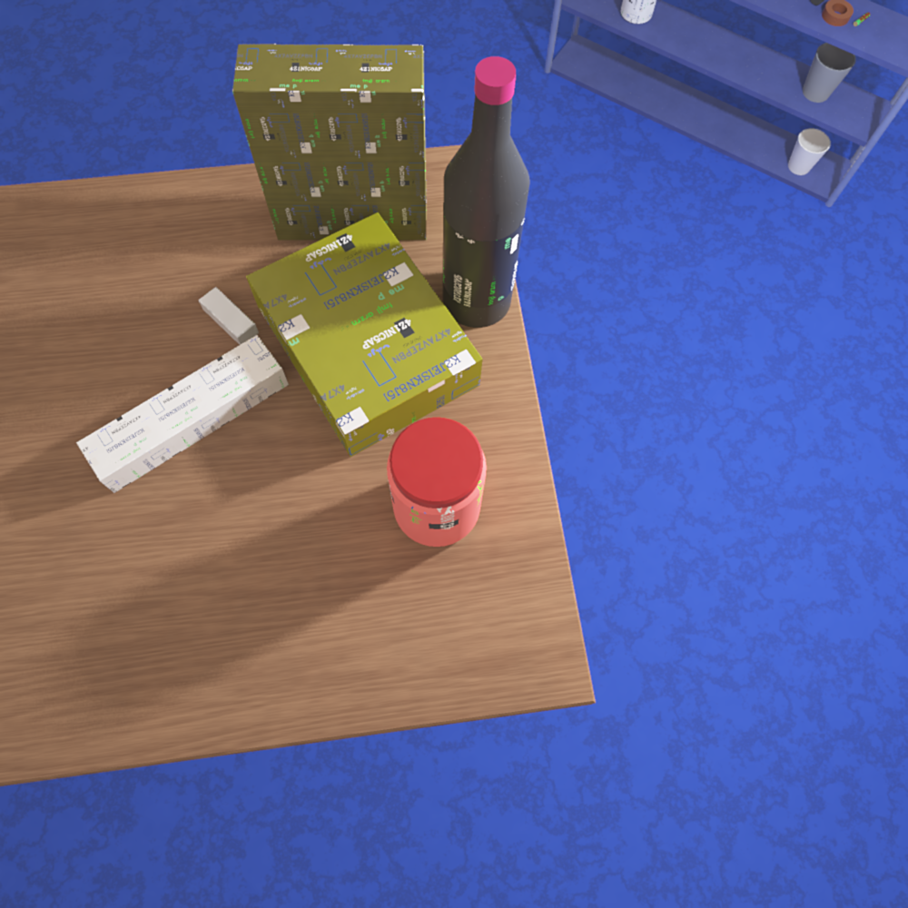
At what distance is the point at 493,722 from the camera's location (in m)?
1.50

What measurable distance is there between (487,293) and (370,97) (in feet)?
0.69

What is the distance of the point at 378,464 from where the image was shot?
77.8 centimetres

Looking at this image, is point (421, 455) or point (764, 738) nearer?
point (421, 455)

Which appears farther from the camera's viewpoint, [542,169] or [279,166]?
[542,169]

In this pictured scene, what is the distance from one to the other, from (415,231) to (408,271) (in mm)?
93

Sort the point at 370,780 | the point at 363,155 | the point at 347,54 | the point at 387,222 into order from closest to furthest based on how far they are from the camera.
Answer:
the point at 347,54, the point at 363,155, the point at 387,222, the point at 370,780

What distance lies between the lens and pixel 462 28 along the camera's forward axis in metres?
2.18

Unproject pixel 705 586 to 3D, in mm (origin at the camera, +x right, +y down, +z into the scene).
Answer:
(522, 274, 1603)

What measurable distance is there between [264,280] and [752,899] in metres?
1.36

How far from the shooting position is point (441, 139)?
79.90 inches

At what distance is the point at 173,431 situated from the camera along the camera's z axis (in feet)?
2.45

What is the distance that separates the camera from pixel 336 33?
216.4 centimetres

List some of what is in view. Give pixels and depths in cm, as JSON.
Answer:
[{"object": "jar", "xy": [436, 480], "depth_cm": 63.7}, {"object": "box", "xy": [366, 332], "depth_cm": 76.6}]

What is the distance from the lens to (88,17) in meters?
2.17

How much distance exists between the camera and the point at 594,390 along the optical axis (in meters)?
1.76

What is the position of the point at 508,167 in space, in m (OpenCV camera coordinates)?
(0.045, -0.238, 0.642)

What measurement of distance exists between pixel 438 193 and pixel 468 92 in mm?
1367
